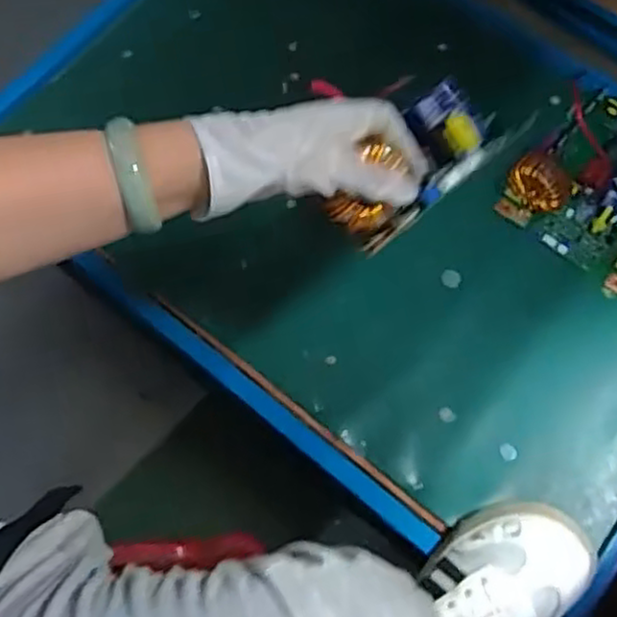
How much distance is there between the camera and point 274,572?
0.328 m

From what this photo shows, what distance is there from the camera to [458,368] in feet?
2.391

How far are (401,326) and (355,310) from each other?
0.172 ft

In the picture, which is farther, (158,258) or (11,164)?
(158,258)

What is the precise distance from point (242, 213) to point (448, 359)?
0.910 feet

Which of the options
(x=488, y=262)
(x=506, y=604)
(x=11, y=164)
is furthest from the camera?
(x=488, y=262)

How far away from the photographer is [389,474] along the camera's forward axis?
27.90 inches

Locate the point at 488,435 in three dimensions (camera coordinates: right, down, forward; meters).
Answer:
(0.180, 0.126, 0.707)

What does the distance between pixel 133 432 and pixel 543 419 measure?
0.602m

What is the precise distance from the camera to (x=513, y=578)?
1.934 ft

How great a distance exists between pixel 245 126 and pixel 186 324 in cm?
36.8

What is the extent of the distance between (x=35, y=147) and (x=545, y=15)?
0.814 metres

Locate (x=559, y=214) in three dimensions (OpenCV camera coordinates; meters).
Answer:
(0.276, -0.103, 0.756)

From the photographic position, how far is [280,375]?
0.745 m

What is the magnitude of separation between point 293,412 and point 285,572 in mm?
404

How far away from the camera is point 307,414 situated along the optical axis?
0.732 meters

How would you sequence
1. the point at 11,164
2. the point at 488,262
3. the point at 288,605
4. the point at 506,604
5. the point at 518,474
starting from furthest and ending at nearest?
1. the point at 488,262
2. the point at 518,474
3. the point at 506,604
4. the point at 11,164
5. the point at 288,605

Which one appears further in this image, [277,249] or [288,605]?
[277,249]

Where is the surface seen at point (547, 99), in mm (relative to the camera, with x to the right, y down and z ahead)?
(278, -243, 796)

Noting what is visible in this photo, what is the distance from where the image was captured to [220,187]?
0.422 m

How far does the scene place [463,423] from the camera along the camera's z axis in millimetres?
714

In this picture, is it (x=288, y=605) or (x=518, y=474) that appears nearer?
(x=288, y=605)

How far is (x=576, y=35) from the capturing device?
0.962 metres
